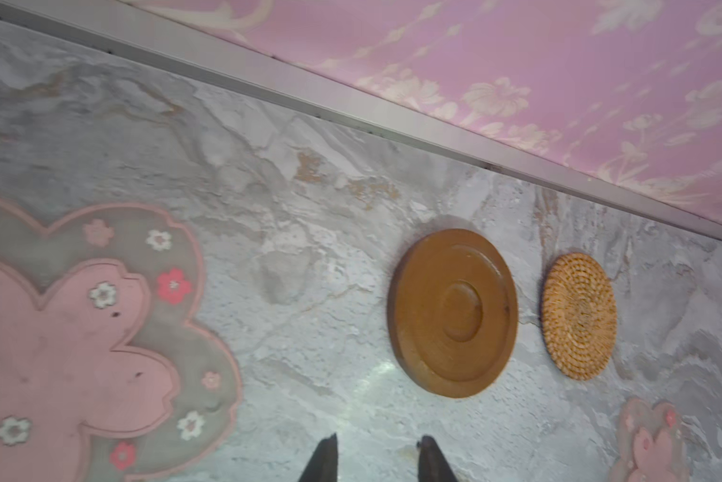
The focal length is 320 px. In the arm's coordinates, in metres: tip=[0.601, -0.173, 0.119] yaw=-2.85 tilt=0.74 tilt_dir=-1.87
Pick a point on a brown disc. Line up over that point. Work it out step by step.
Brown disc: pixel (453, 303)
Where the gripper would land: (296, 388)
Gap right in the picture ≈ 0.108 m
Gap up in the picture ≈ 0.046 m
Picture right, in the arm's axes = (cos(yaw), sin(yaw)) = (cos(-2.85), sin(-2.85)) = (-0.958, -0.287)
Picture up, in the arm's axes = (-sin(yaw), cos(yaw)) = (0.287, -0.958)
Move = gap right · picture right + gap up · picture up = 0.108 · (-0.958, -0.287) + 0.046 · (0.287, -0.958) = (-0.090, -0.075) m
Target = tip + move = (0.601, -0.173) + (-0.090, -0.075) = (0.511, -0.248) m
Distance to move = √((-0.090)² + (-0.075)²) = 0.117 m
Lined up to begin with (within 0.02 m)? 0.117 ≥ 0.02, so no
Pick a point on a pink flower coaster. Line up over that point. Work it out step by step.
Pink flower coaster: pixel (83, 391)
Where the gripper would land: (296, 388)
Gap right in the picture ≈ -0.094 m
Gap up in the picture ≈ 0.008 m
Picture right, in the arm's axes = (cos(yaw), sin(yaw)) = (cos(-2.85), sin(-2.85)) = (-0.958, -0.287)
Picture up, in the arm's axes = (-sin(yaw), cos(yaw)) = (0.287, -0.958)
Move = gap right · picture right + gap up · picture up = -0.094 · (-0.958, -0.287) + 0.008 · (0.287, -0.958) = (0.092, 0.019) m
Target = tip + move = (0.601, -0.173) + (0.092, 0.019) = (0.693, -0.154) m
Distance to move = √(0.092² + 0.019²) = 0.094 m
Lined up to begin with (within 0.02 m)? 0.094 ≥ 0.02, so no
